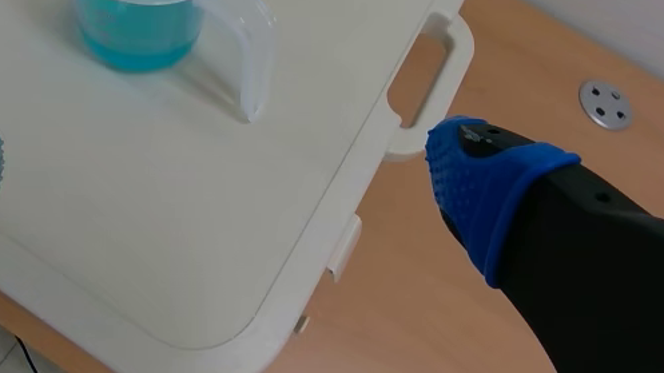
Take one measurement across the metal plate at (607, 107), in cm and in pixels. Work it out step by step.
Real span ≈ 8.1 cm
Edge pixels: (584, 83), (627, 126)
Span in the image = sqrt((627 - 584)^2 + (126 - 83)^2) = 61 px
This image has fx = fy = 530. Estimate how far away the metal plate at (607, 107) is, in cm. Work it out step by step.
Distance from the camera = focal length * real span / span in the image = 530 * 8.1 / 61 = 70.4 cm
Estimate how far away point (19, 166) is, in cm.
28.9
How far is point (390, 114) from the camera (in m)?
0.358
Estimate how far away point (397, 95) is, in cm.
38.1
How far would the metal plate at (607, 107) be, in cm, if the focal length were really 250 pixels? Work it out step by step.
Distance from the camera = focal length * real span / span in the image = 250 * 8.1 / 61 = 33.2 cm
